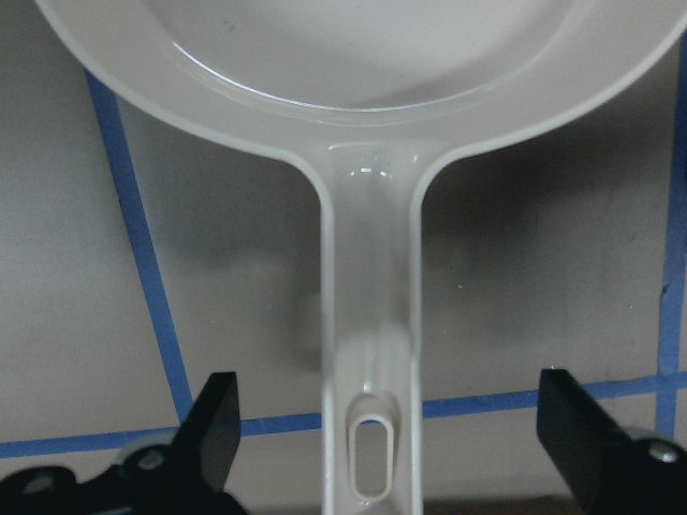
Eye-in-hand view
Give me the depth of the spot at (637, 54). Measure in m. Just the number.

0.160

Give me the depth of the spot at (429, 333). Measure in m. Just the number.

0.237

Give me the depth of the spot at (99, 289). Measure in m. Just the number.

0.231

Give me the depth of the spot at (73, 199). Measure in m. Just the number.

0.218

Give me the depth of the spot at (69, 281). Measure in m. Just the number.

0.230

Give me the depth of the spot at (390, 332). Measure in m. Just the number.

0.158

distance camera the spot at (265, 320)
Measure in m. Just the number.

0.236

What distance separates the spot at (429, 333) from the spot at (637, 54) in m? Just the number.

0.139

